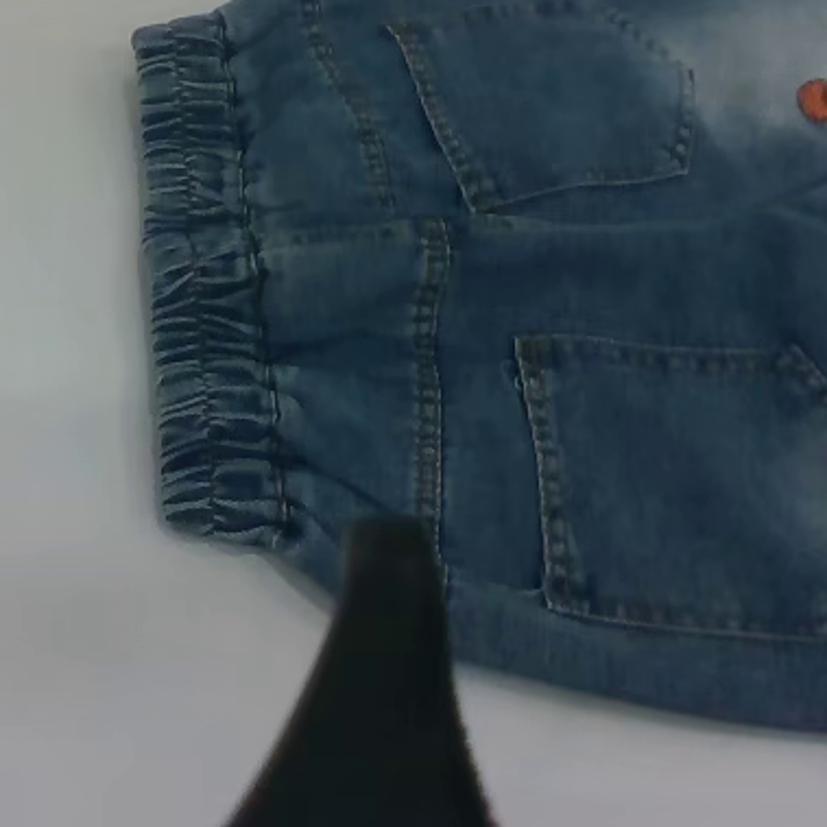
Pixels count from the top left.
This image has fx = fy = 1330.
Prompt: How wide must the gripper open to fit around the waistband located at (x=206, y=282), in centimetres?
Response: Just about 4.2 centimetres.

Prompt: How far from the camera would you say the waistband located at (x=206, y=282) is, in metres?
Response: I'd say 0.498 metres.

